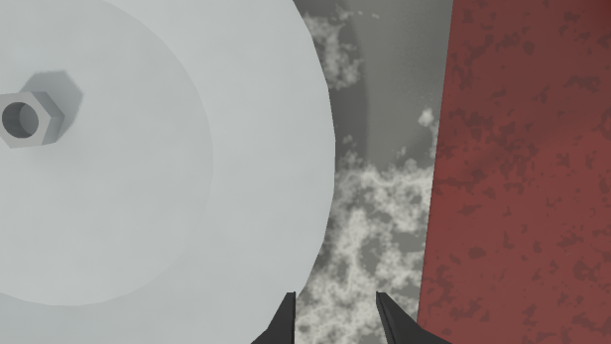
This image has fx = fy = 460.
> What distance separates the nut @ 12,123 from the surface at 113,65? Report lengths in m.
Somewhere around 0.042 m.
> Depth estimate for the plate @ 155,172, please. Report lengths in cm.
It's 17.8 cm away.
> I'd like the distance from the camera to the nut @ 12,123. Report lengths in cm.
Estimated at 17.0 cm.
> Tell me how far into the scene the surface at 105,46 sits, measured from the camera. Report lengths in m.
Around 0.170 m.
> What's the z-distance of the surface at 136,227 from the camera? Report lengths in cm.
Approximately 18.2 cm.
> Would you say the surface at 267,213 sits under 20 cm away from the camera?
Yep
